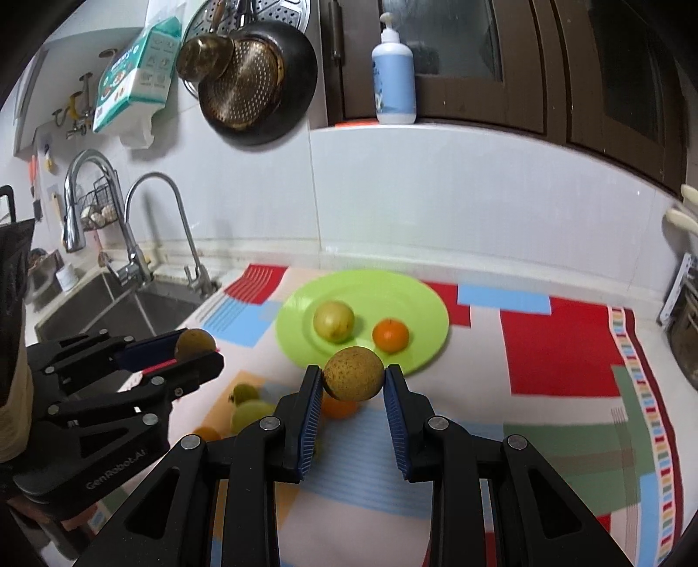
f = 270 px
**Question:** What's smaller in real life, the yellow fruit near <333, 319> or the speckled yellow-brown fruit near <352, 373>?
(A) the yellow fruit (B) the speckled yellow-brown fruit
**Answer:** B

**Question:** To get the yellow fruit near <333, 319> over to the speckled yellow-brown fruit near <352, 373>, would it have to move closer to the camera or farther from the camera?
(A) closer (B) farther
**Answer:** A

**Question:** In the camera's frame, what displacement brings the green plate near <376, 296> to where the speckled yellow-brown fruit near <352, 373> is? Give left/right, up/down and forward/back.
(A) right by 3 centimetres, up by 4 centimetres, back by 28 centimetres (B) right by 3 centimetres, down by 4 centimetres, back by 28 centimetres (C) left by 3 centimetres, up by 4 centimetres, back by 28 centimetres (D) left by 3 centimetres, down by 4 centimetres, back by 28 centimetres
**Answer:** D

